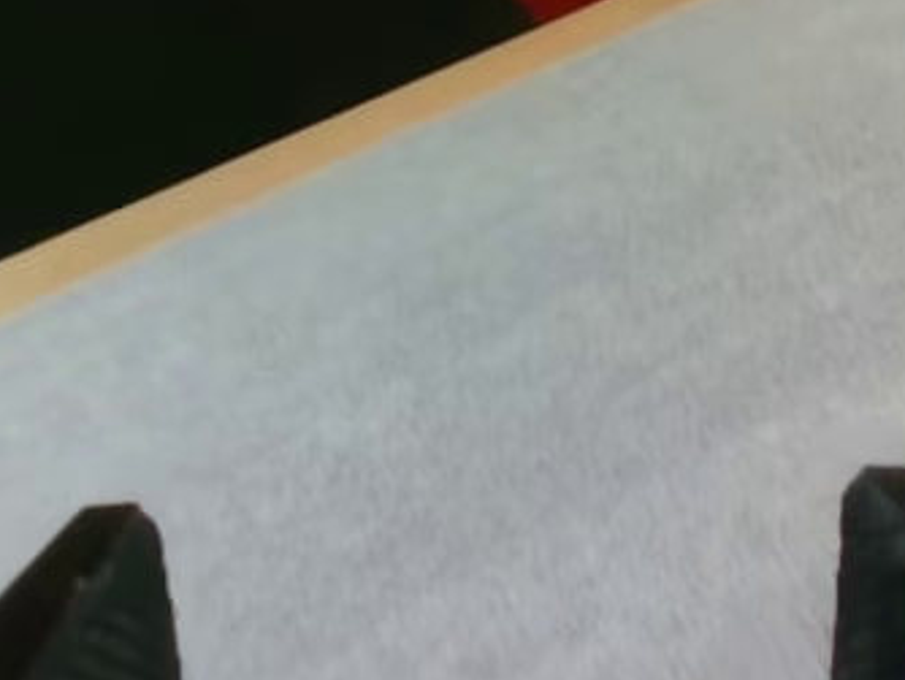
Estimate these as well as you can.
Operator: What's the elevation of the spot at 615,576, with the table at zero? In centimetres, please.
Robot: 0 cm.
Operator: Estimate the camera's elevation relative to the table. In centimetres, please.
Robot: 43 cm.
